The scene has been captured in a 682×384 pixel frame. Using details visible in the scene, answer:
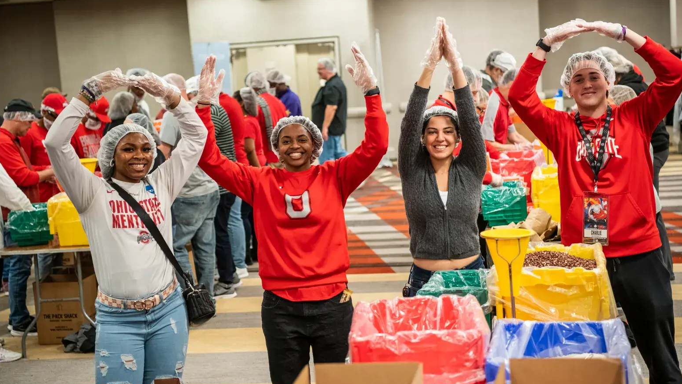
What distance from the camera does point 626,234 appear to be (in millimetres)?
2746

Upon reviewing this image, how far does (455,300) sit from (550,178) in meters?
2.90

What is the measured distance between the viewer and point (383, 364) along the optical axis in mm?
1576

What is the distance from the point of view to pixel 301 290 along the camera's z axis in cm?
265

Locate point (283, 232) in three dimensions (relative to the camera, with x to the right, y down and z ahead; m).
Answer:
(-0.22, 0.16, 2.67)

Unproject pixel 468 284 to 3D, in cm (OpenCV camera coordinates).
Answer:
(49, 35, 262)

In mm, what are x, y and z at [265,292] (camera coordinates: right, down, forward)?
(-307, 407, 2757)

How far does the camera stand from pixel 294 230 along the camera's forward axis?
8.78 ft

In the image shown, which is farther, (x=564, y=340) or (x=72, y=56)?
(x=72, y=56)

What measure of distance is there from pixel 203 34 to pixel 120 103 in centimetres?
824

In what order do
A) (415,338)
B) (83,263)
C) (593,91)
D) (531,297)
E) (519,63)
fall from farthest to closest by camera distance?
(519,63)
(83,263)
(593,91)
(531,297)
(415,338)

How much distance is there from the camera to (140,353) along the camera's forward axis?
8.83 feet

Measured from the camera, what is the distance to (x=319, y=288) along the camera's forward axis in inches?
105

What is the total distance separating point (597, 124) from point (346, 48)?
10236mm

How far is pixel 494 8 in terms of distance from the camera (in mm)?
13520

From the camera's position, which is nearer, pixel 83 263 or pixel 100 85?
pixel 100 85

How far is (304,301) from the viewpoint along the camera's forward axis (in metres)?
2.65

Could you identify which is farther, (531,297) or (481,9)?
(481,9)

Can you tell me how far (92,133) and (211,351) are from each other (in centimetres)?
216

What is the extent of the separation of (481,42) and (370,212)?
19.6 ft

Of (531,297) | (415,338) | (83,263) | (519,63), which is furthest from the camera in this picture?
(519,63)

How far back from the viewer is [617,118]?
2.83 m

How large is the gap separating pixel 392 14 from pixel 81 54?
6.37m
